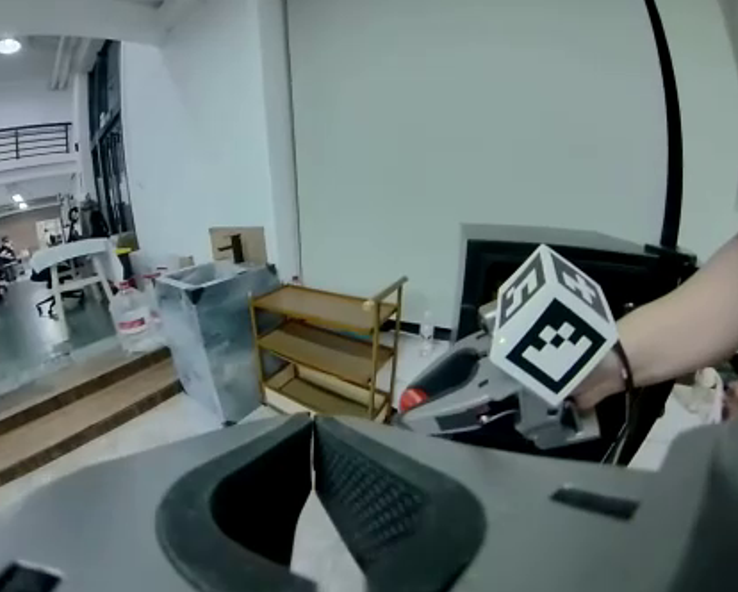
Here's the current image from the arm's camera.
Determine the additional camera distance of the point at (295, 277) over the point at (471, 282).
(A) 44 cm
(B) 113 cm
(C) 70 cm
B

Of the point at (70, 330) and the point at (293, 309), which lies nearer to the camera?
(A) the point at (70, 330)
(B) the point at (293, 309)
B

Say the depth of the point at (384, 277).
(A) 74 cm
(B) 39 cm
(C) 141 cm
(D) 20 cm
C

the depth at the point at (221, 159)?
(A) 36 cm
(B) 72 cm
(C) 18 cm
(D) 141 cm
D

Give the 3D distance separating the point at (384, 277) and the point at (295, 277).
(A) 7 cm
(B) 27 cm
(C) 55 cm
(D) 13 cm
C

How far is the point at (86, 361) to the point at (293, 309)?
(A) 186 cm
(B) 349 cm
A

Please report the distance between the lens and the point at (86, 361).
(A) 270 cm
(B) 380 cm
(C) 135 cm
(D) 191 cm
C

